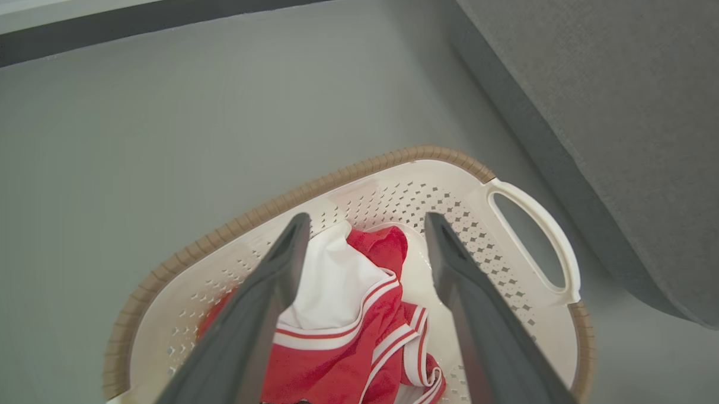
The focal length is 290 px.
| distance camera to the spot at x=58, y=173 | 303 millimeters |
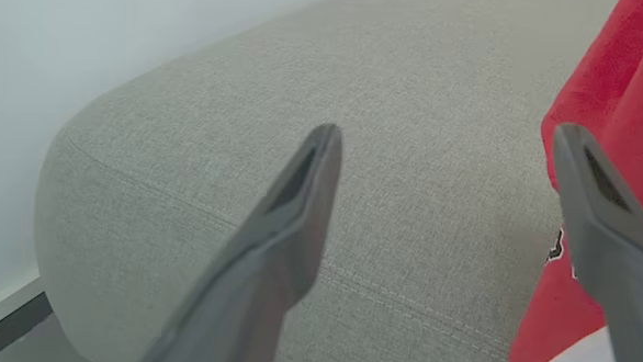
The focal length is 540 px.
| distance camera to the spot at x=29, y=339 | 702 millimeters |
